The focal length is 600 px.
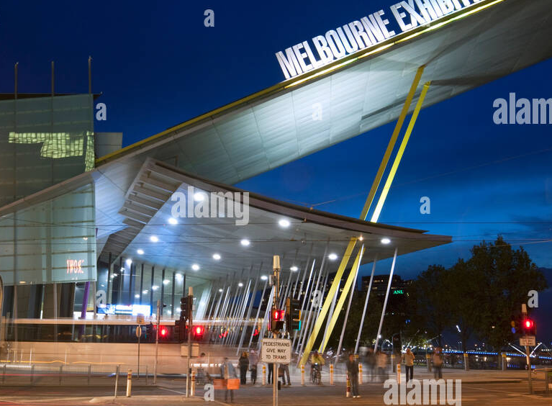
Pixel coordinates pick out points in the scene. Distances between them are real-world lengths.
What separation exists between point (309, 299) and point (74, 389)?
107 ft

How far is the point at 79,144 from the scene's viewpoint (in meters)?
51.3

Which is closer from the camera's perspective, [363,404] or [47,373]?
[363,404]

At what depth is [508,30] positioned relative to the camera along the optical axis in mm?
45543

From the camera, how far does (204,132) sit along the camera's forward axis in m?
41.9

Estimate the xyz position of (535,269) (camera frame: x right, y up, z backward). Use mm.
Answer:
(23616, -6220, -57389)

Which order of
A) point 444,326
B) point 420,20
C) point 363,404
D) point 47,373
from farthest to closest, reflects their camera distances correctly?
point 444,326, point 420,20, point 47,373, point 363,404

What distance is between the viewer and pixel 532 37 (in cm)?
4822

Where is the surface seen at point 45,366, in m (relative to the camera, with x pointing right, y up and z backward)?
(-17.08, -12.10, -42.07)

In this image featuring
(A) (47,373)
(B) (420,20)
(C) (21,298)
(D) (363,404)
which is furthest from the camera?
(C) (21,298)

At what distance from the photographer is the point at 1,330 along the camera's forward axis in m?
47.2

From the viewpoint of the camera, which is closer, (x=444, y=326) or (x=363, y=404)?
(x=363, y=404)

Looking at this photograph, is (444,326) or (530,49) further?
(444,326)

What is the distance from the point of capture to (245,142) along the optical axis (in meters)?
47.7

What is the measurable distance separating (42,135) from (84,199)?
8216mm

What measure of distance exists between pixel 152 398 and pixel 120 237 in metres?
35.2

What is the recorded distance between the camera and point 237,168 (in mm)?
55299

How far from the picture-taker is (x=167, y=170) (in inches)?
1535

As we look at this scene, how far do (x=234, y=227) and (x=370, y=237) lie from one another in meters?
10.2

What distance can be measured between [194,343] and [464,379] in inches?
737

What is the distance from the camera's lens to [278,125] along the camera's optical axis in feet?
152

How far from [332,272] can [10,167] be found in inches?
1419

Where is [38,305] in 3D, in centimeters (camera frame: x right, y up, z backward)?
(-2036, -878, -4884)
